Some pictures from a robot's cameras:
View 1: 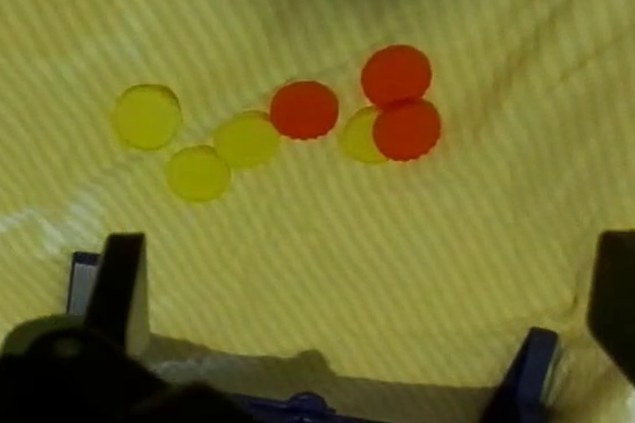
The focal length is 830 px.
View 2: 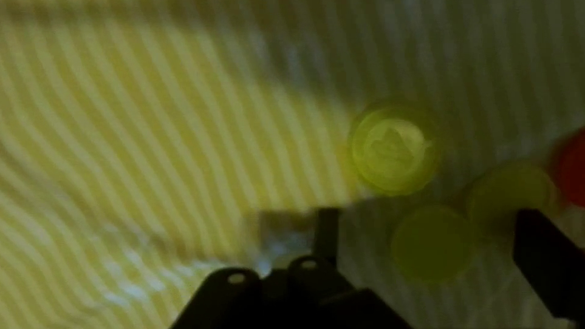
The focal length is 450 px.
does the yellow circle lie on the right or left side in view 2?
right
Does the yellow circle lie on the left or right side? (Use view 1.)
left
